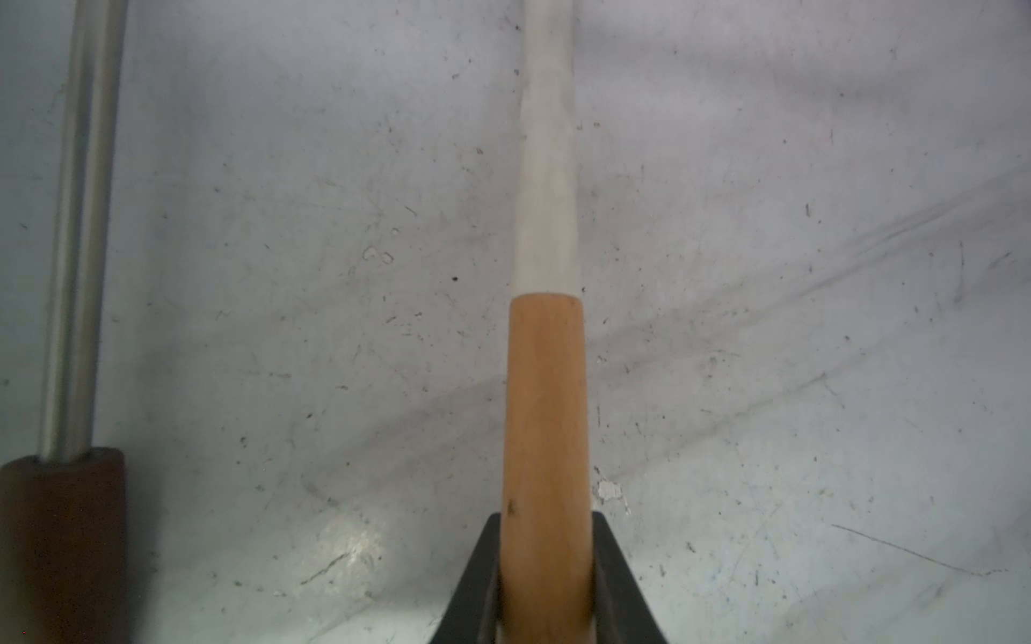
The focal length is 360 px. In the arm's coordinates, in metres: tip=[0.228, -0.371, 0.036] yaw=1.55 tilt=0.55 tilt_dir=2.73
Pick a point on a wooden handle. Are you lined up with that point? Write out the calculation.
Wooden handle: pixel (545, 502)
Where the gripper would land: (534, 528)
Error right in the image ≈ -0.002 m
Error up in the image ≈ 0.015 m
Image right, in the arm's axes = (cos(yaw), sin(yaw)) = (cos(1.55), sin(1.55)) = (0.021, 1.000)
Image up, in the arm's axes = (-sin(yaw), cos(yaw)) = (-1.000, 0.021)
Move = error right * image right + error up * image up = -0.002 * (0.021, 1.000) + 0.015 * (-1.000, 0.021) = (-0.015, -0.002) m
New position = tip + move = (0.228, -0.371) + (-0.015, -0.002) = (0.213, -0.373) m
Length of the move = sqrt((-0.015)^2 + (-0.002)^2) = 0.015 m
Lined up (within 0.02 m)? 0.015 < 0.02, so yes
